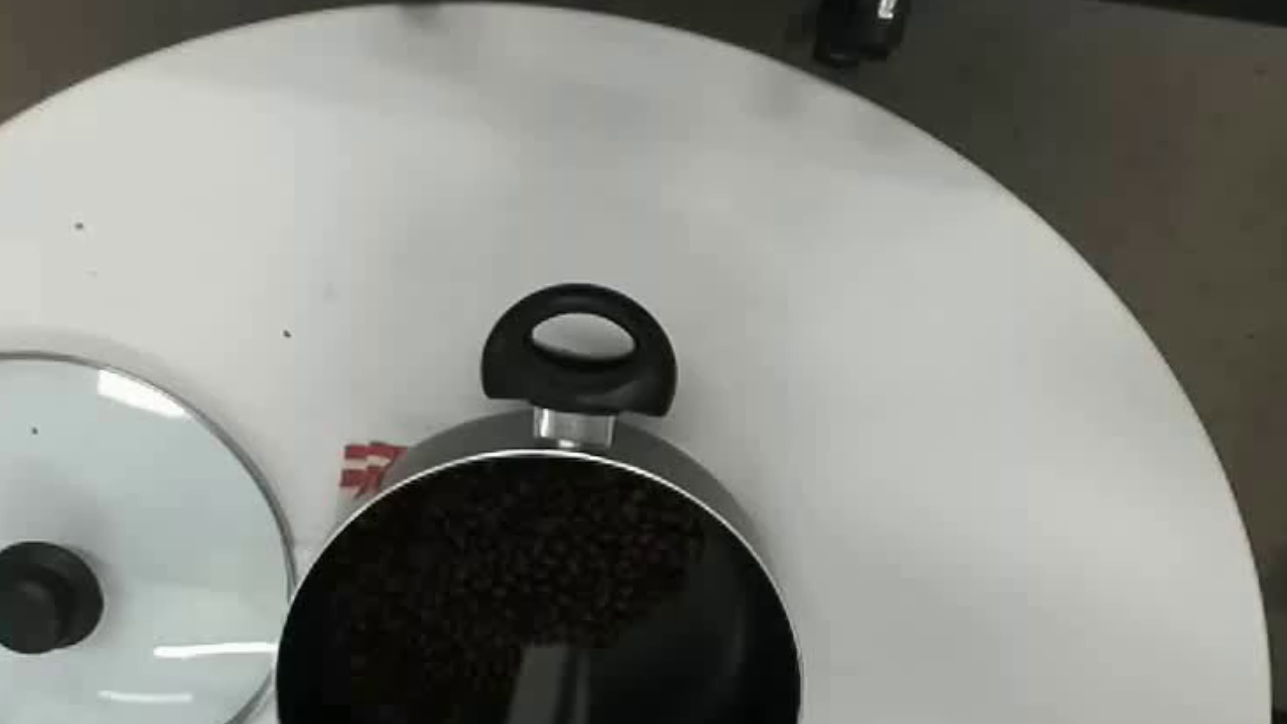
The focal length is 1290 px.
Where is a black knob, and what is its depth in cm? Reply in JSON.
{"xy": [43, 591], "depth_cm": 63.5}
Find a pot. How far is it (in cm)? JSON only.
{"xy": [543, 534], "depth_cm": 66.6}
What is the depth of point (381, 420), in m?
0.664
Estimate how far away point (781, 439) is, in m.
0.675
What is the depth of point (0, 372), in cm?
64.6
